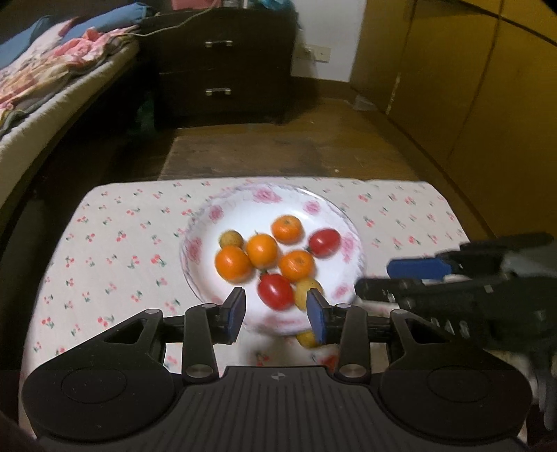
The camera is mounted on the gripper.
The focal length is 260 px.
<question>open gripper how much for the red cherry tomato @ (275, 292) in centimetres? Format: JSON</question>
<answer>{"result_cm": 3.2}</answer>
